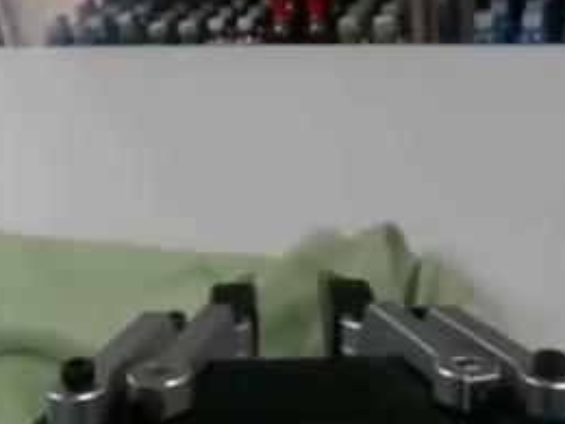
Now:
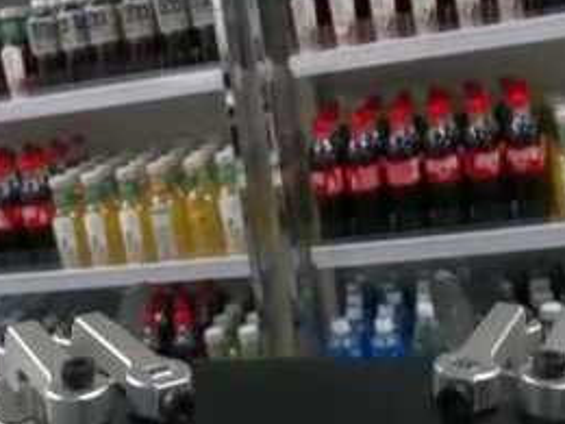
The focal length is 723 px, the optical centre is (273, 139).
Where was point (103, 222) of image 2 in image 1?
out of view
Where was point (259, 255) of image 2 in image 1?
out of view
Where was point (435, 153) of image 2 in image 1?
out of view
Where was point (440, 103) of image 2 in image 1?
out of view
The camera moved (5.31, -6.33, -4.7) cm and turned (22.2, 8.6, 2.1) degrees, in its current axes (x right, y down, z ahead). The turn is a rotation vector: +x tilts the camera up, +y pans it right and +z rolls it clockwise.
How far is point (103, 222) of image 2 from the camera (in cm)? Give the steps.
Match in image 1: out of view, so can't triangulate
Depth: about 145.6 cm
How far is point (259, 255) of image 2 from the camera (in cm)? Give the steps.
Match in image 1: out of view, so can't triangulate
Depth: about 128.4 cm
